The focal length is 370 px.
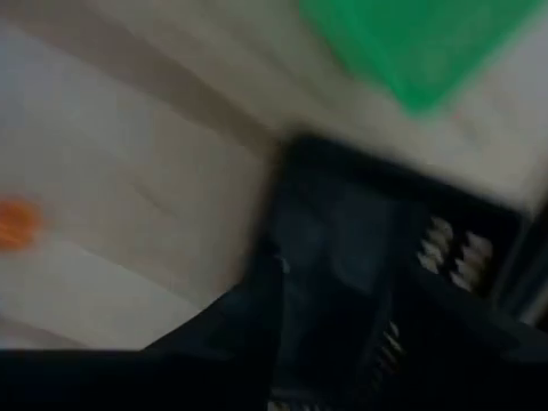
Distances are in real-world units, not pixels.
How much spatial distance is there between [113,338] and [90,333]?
1.1 cm

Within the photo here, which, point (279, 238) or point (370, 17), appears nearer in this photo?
point (370, 17)

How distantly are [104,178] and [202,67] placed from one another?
0.220ft

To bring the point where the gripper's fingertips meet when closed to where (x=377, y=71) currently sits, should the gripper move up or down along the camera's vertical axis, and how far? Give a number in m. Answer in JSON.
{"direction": "up", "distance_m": 0.067}

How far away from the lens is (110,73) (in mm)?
164

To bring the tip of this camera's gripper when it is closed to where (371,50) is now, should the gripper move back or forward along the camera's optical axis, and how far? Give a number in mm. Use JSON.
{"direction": "forward", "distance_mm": 21}

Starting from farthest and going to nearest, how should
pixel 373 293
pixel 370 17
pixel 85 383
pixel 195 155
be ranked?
pixel 373 293 > pixel 195 155 > pixel 370 17 > pixel 85 383

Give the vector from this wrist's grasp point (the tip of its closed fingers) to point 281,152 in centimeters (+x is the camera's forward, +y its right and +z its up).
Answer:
(7.5, -1.5, 4.5)

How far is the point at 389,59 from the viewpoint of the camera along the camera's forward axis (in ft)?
0.441

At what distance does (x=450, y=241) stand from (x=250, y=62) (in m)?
0.131

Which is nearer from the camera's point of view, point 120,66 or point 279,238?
point 120,66

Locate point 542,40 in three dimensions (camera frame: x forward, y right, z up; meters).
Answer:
(0.191, 0.148, 0.091)

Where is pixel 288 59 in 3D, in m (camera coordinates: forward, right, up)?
(0.174, 0.007, 0.068)

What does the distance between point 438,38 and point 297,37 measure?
0.207 ft

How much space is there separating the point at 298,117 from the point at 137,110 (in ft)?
0.241

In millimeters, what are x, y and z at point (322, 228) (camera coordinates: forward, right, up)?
(192, 26, -12)

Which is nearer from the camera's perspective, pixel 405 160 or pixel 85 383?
pixel 85 383

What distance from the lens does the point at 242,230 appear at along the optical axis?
189 mm

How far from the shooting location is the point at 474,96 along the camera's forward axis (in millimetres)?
192

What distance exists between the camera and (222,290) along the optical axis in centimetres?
19.5

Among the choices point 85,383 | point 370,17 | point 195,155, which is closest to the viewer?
point 85,383

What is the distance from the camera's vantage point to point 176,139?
17.5 cm

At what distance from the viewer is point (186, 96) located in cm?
17.1

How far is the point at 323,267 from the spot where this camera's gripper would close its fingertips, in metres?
0.091

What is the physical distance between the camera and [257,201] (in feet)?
0.613

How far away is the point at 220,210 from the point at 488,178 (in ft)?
0.501

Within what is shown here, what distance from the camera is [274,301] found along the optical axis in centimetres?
8.5
